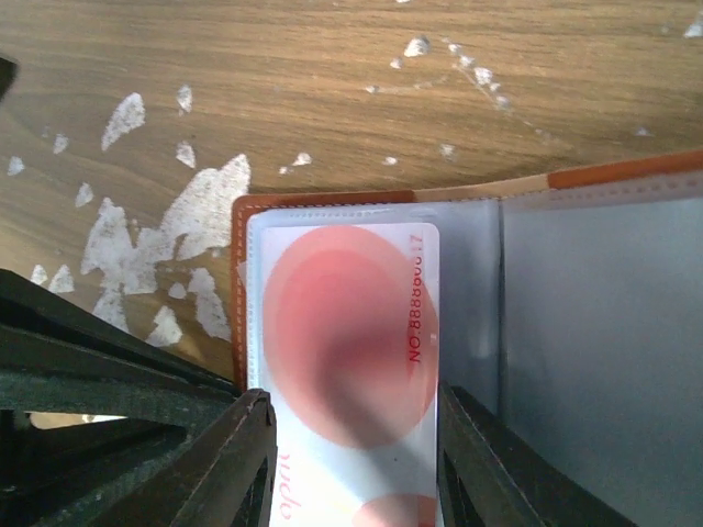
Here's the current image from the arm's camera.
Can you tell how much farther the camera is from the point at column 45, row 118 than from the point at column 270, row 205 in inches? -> 2.0 inches
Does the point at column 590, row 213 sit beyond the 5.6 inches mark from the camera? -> Nope
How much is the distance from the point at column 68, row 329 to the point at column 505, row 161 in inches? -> 4.8 inches
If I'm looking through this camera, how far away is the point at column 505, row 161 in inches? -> 4.0 inches
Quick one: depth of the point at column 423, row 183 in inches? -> 4.4 inches
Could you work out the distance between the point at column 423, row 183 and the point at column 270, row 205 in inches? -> 1.9 inches
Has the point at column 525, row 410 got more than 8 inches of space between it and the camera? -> Nope
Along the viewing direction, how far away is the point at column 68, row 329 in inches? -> 4.5 inches
